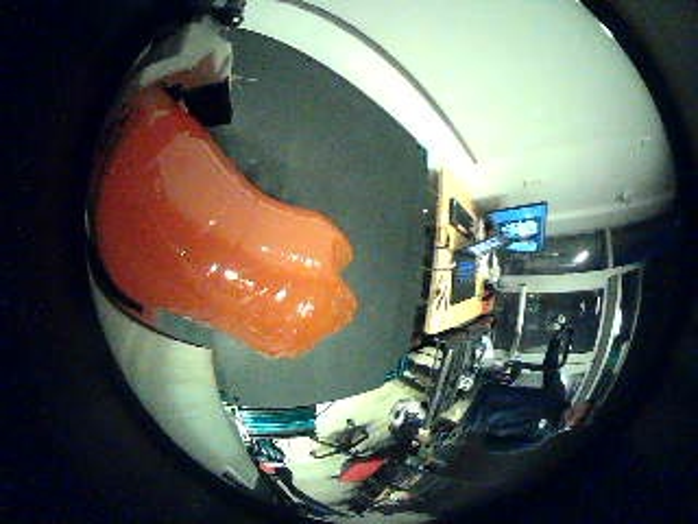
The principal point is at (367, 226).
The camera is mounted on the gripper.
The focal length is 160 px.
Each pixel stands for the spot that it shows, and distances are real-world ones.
The estimated distance from point (306, 143) to point (415, 249) is 43 cm.
Between point (306, 143) and point (384, 103), the one closer to the camera is point (306, 143).
The depth of point (518, 234) is 102 cm.
The extra depth of point (520, 206) over point (297, 184) is 42 cm.
Along the camera's viewing axis, point (463, 335) is 63 cm out.
The camera is separated from point (415, 249) by 51 cm.
